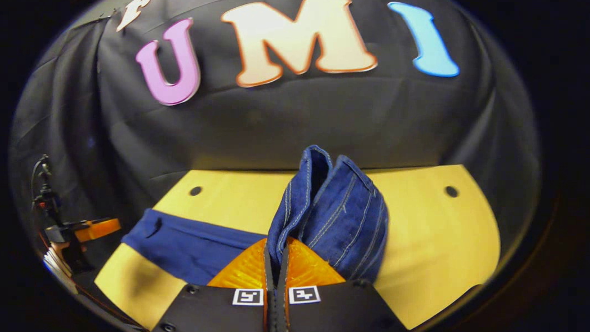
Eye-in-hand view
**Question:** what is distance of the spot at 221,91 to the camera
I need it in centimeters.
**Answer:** 28.1

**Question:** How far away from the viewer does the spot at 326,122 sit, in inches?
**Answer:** 12.1

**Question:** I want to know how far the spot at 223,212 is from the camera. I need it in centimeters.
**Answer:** 26.9

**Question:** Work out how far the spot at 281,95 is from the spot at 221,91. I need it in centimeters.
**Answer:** 11.2

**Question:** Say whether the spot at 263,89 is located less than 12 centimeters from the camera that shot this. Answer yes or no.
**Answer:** No.

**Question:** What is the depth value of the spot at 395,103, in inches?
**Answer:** 10.3

